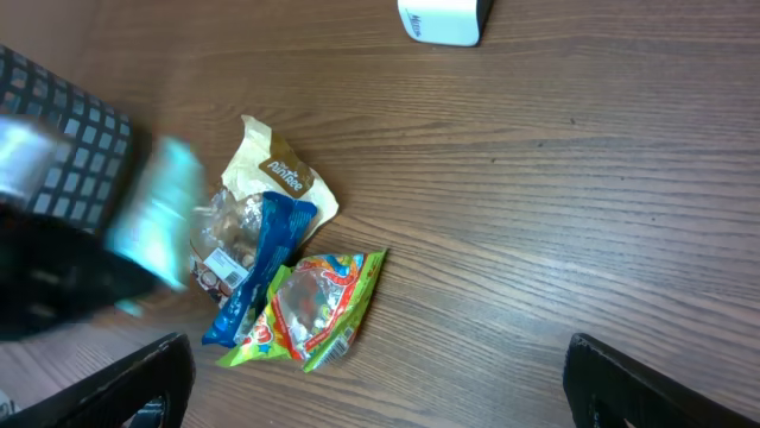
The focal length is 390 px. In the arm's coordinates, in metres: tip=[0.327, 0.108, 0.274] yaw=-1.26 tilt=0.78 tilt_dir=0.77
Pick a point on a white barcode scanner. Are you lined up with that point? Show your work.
White barcode scanner: pixel (442, 21)
Where the gripper would land, going straight down: (504, 322)
Offset right in the image: about -0.035 m
Offset up in the image: about 0.305 m
Image right, in the arm's axes = (cos(yaw), sin(yaw)) = (cos(-1.26), sin(-1.26)) = (0.306, -0.952)
Image up, in the arm's axes = (-sin(yaw), cos(yaw)) = (0.952, 0.306)
Move = offset right * image right + offset up * image up = -0.035 * (0.306, -0.952) + 0.305 * (0.952, 0.306) = (0.280, 0.127) m
New position = tip + move = (0.327, 0.108) + (0.280, 0.127) = (0.607, 0.235) m
Length of the move = sqrt(0.280^2 + 0.127^2) = 0.307 m
Lined up (within 0.02 m)? 0.307 >= 0.02, so no
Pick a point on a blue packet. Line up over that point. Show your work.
Blue packet: pixel (289, 213)
Where the gripper would land, going straight down: (504, 322)
Offset right in the image: about -0.228 m
Offset up in the image: about 0.120 m
Image right, in the arm's axes = (cos(yaw), sin(yaw)) = (cos(-1.26), sin(-1.26)) = (0.306, -0.952)
Image up, in the arm's axes = (-sin(yaw), cos(yaw)) = (0.952, 0.306)
Move = offset right * image right + offset up * image up = -0.228 * (0.306, -0.952) + 0.120 * (0.952, 0.306) = (0.044, 0.254) m
New position = tip + move = (0.327, 0.108) + (0.044, 0.254) = (0.371, 0.362) m
Length of the move = sqrt(0.044^2 + 0.254^2) = 0.258 m
Lined up before the move (within 0.02 m)? 0.258 >= 0.02, so no
